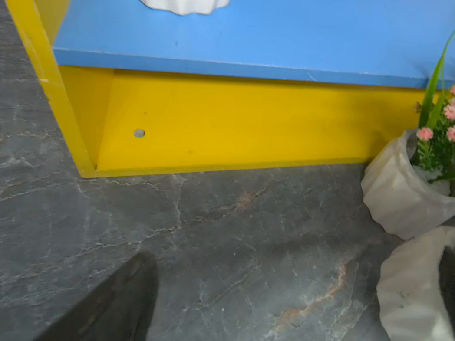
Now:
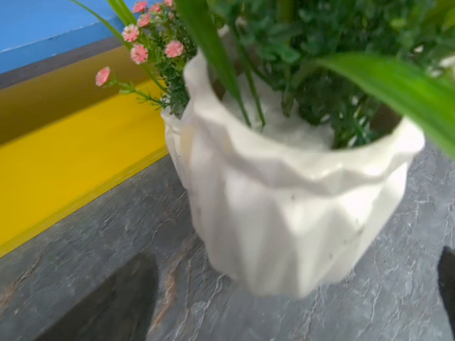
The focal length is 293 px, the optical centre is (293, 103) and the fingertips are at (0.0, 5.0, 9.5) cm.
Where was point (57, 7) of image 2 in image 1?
[382, 46]
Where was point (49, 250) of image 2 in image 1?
[273, 185]
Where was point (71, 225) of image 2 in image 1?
[287, 176]
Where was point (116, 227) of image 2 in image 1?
[313, 199]
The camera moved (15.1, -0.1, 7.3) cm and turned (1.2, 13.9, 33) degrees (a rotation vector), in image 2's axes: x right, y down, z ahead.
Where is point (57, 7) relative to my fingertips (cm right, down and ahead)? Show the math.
Match in image 1: (382, 46)
Lens distortion: small
Without the rotation = (382, 46) rotated by (-1.2, -13.9, -33) degrees = (270, 35)
Disparity in x = 270 − 57 = 213 px
Pixels from centre = 270 − 293 = -23 px
Depth = (focal length × move right − pixels from centre × move ahead) / disparity = (293 × 15.1 − (-23) × 7.3) / 213 = (4424.3 − (-167.9)) / 213 = 4592.2 / 213 = 21.6 cm
Right of the camera ≈ -17.5 cm
Down from the camera ≈ -6.6 cm
Offset = (right, down, depth) − fingertips = (-17.5, -6.6, 21.6) − (0.0, 5.0, 9.5) = (-17.5, -11.6, 12.1) cm
Between the fingers? no
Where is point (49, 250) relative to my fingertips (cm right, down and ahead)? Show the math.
Match in image 1: (273, 185)
Lens distortion: small
Without the rotation = (273, 185) rotated by (-1.2, -13.9, -33) degrees = (255, 211)
Disparity in x = 255 − 49 = 206 px
Pixels from centre = 255 − 293 = -38 px
Depth = (focal length × move right − pixels from centre × move ahead) / disparity = (293 × 15.1 − (-38) × 7.3) / 206 = (4424.3 − (-277.4)) / 206 = 4701.7 / 206 = 22.8 cm
Right of the camera ≈ -19.0 cm
Down from the camera ≈ 10.7 cm
Offset = (right, down, depth) − fingertips = (-19.0, 10.7, 22.8) − (0.0, 5.0, 9.5) = (-19.0, 5.7, 13.3) cm
Between the fingers? no
